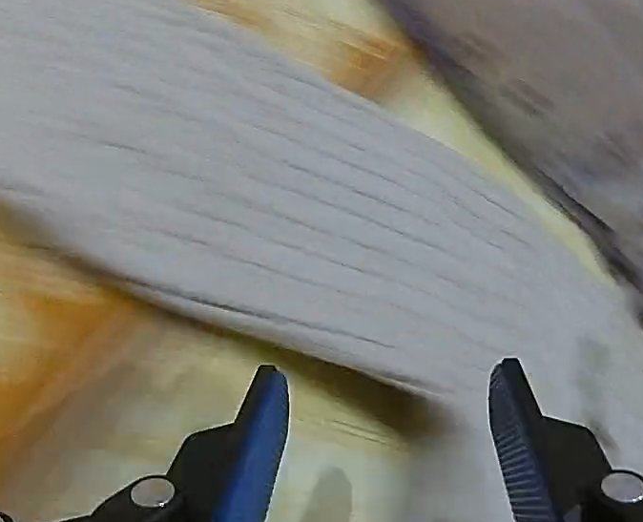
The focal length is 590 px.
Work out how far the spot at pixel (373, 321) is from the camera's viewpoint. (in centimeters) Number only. 18.9
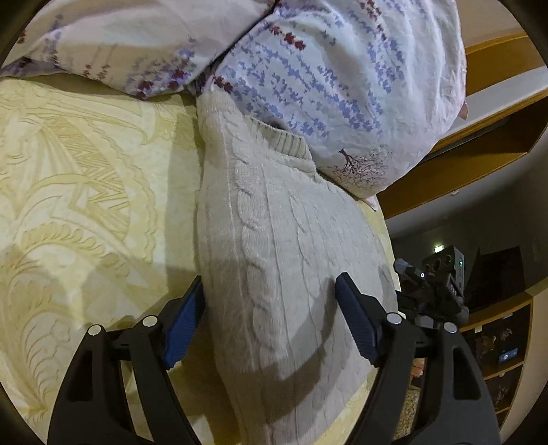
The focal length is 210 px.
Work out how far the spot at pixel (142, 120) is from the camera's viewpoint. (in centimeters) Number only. 11.7
